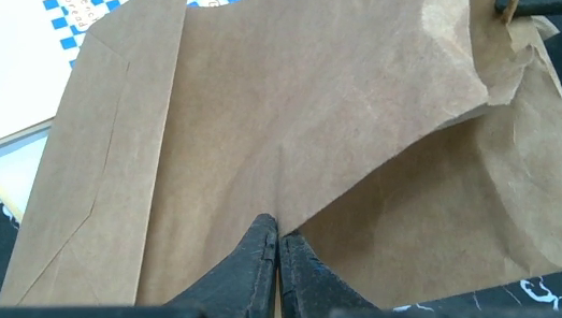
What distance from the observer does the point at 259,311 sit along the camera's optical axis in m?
0.085

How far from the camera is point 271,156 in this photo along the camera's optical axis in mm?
159

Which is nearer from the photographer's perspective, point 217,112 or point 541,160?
point 541,160

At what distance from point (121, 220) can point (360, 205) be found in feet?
0.329

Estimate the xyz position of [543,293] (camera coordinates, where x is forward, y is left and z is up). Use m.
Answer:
(0.362, -0.209, -0.107)

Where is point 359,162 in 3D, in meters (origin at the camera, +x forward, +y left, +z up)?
(0.127, -0.021, -0.001)

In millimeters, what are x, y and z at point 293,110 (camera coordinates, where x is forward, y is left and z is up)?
(165, -5, 17)

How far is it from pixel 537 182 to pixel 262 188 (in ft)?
0.275

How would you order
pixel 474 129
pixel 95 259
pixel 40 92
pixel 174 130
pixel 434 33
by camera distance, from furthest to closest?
1. pixel 40 92
2. pixel 174 130
3. pixel 95 259
4. pixel 474 129
5. pixel 434 33

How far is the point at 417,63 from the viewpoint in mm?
125

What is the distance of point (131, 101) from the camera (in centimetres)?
21.8

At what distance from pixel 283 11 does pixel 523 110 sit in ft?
0.332

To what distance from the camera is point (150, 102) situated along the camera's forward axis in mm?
211

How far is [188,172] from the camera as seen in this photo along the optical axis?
204 millimetres

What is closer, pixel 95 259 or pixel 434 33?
pixel 434 33

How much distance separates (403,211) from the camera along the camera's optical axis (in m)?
0.154

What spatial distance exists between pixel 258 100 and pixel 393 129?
81 millimetres

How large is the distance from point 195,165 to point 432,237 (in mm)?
105

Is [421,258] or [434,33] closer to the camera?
[434,33]

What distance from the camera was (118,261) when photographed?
0.188 meters

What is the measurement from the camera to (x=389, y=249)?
0.154m

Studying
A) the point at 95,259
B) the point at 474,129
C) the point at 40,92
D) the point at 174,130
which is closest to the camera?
the point at 474,129

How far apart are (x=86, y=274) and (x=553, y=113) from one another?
18.4 cm
